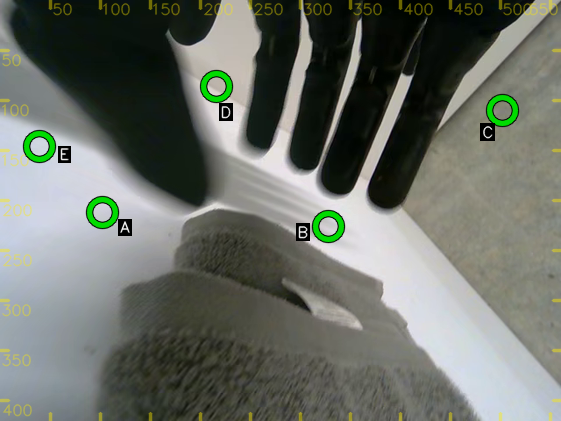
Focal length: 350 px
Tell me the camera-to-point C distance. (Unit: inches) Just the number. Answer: 26.2
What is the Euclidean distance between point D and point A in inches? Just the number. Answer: 16.2
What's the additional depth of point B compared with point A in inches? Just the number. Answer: 7.3
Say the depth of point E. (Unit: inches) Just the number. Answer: 7.6
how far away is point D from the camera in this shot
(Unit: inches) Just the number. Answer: 21.3
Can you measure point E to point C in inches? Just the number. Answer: 29.8
